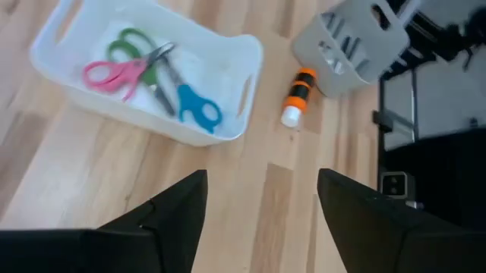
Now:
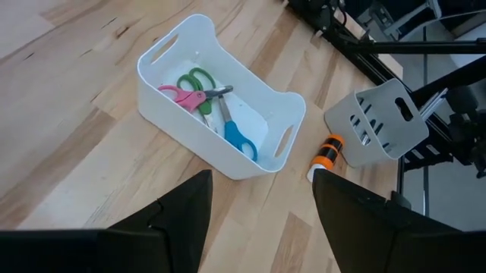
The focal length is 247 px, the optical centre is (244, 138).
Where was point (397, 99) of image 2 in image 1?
[373, 5]
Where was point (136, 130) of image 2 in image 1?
[77, 123]
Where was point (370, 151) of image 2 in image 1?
[346, 78]
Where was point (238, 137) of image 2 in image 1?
[197, 100]
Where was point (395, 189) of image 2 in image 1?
[376, 108]
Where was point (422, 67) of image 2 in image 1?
out of view
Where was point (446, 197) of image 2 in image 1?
[433, 88]
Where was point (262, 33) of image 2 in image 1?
out of view
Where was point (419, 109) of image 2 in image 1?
[397, 13]
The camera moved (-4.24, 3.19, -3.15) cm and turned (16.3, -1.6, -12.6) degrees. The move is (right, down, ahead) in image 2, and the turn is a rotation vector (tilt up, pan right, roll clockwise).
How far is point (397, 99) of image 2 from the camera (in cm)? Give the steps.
Match in image 1: (373, 5)
Lens distortion: small
Without the rotation = (373, 5) rotated by (-16.3, 1.6, 12.6) degrees = (387, 112)
Disparity in y = 112 - 99 = 13 px
Pixels from centre = 112 - 138 = -26 px
Depth = (focal length * move down - pixels from centre * move ahead) / disparity = (247 * 3.19 - (-26) * (-3.15)) / 13 = (787.93 - 81.9) / 13 = 706.03 / 13 = 54.3 cm
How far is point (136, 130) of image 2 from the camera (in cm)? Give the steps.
Match in image 1: (77, 123)
Lens distortion: small
Without the rotation = (77, 123) rotated by (-16.3, 1.6, 12.6) degrees = (86, 158)
Disparity in x = 86 - 136 = -50 px
Pixels from centre = 86 - 244 = -158 px
Depth = (focal length * move right - pixels from centre * move ahead) / disparity = (247 * (-4.24) - (-158) * (-3.15)) / (-50) = (-1047.28 - 497.7) / (-50) = -1544.98 / (-50) = 30.9 cm
